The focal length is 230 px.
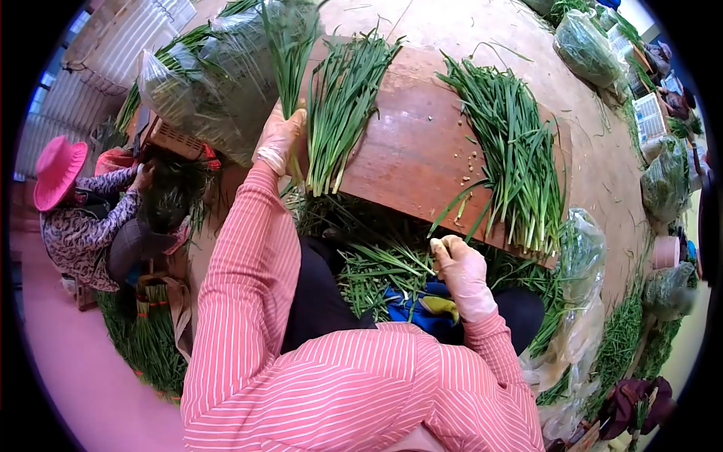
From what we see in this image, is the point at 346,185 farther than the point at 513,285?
No

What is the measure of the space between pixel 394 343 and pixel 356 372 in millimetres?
76

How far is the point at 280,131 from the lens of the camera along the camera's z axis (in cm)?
31.2

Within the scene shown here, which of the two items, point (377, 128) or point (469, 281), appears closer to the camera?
point (469, 281)

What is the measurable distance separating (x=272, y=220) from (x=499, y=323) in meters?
0.38

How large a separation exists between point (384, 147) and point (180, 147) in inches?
31.90

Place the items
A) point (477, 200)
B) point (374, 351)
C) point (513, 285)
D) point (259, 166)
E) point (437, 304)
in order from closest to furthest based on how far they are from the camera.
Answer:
point (374, 351) < point (259, 166) < point (477, 200) < point (437, 304) < point (513, 285)

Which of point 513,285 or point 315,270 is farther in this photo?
point 513,285

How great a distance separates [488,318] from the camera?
0.935 ft

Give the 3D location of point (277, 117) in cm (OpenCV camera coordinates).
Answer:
(-14.1, -18.1, 32.5)

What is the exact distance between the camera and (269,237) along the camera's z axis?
1.032ft

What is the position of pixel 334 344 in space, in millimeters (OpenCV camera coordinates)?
(-34, 128, 233)

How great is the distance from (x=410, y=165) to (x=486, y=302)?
29.6 cm

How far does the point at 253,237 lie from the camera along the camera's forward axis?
0.28 m

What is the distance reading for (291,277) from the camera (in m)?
0.33

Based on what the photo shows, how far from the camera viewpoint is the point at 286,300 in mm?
322

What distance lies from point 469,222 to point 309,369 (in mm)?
392

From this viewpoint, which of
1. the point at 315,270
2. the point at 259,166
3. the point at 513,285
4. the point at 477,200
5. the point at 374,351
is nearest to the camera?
the point at 374,351

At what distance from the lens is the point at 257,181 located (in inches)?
11.32

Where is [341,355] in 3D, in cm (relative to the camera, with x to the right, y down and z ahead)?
(-2.4, 13.3, 21.6)

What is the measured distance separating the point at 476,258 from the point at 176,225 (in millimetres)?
1170

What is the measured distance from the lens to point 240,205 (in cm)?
28.0

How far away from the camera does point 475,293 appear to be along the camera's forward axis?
300 millimetres
